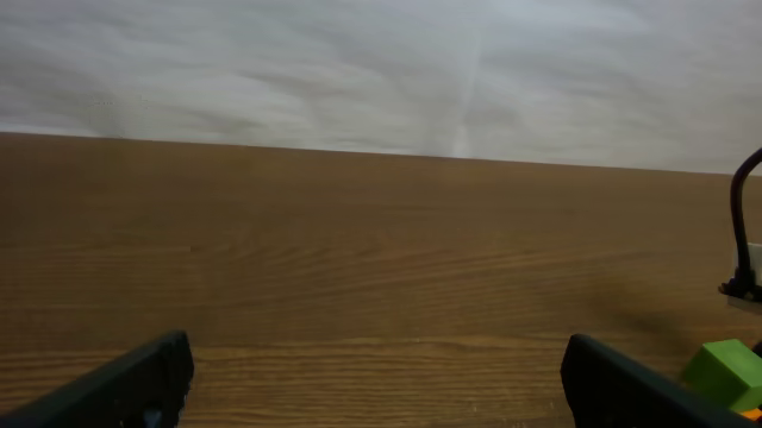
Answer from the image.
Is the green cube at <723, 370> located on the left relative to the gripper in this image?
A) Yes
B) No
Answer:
B)
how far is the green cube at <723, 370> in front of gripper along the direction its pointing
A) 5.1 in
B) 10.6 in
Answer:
A)
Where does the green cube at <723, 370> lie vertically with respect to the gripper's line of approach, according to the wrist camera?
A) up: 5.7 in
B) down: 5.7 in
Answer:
B)
